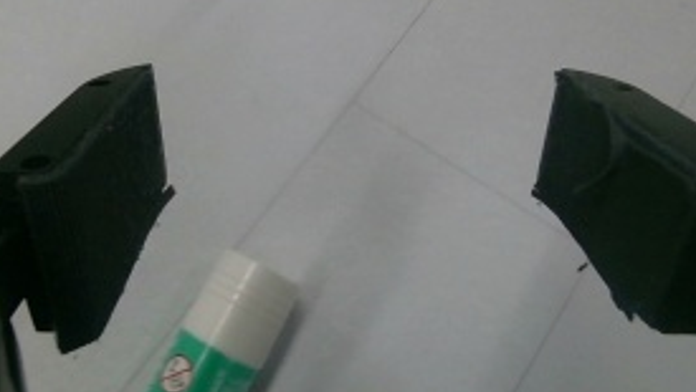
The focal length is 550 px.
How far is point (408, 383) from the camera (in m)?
0.161
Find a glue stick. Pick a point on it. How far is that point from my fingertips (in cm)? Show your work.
Where the fingertips would meet: pixel (340, 130), depth ≈ 10.8 cm
Glue stick: pixel (236, 317), depth ≈ 15.2 cm
Forward = object depth − fingertip depth = 15.2 − 10.8 = 4.4 cm
Right of the fingertips ≈ -2.7 cm
Down from the fingertips ≈ 5.0 cm
Total distance = √(forward² + right² + down²) = √(4.4² + (-2.7)² + 5.0²) = 7.2 cm
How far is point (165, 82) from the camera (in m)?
0.205
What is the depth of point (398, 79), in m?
0.196
